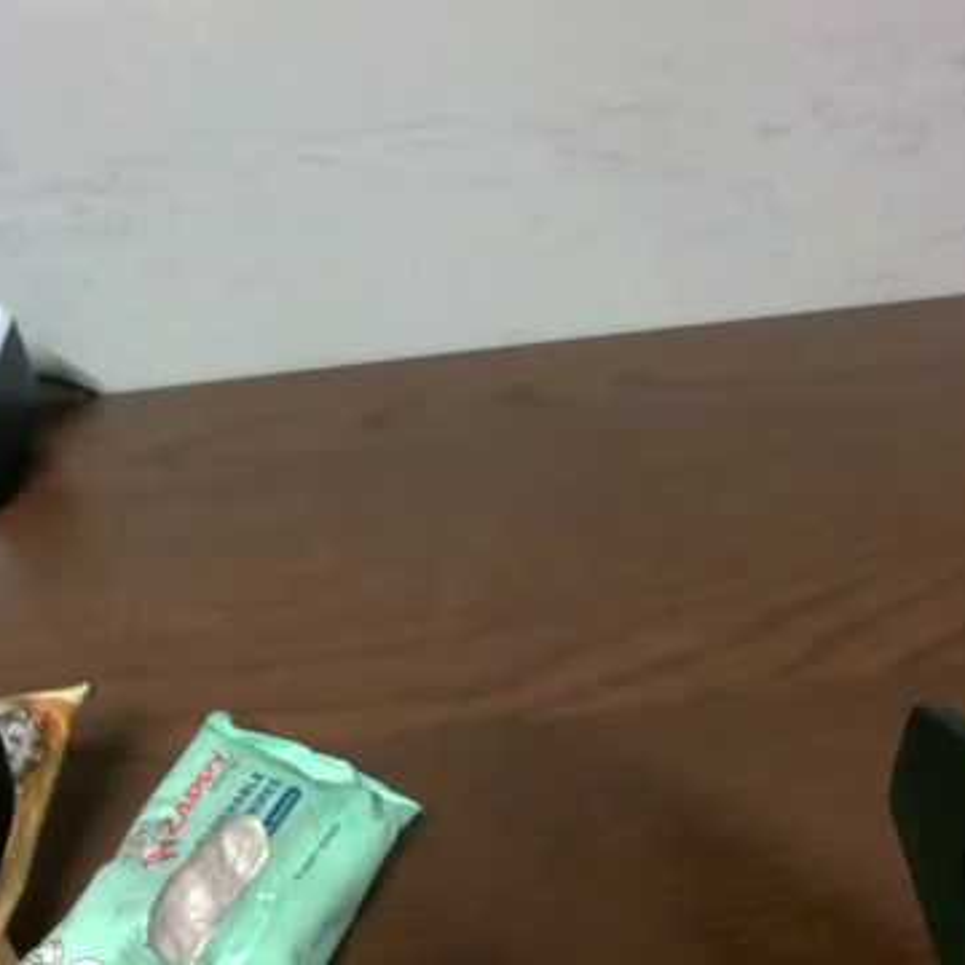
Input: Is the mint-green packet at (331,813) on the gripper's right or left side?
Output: Left
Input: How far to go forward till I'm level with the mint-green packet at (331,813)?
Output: 124 millimeters
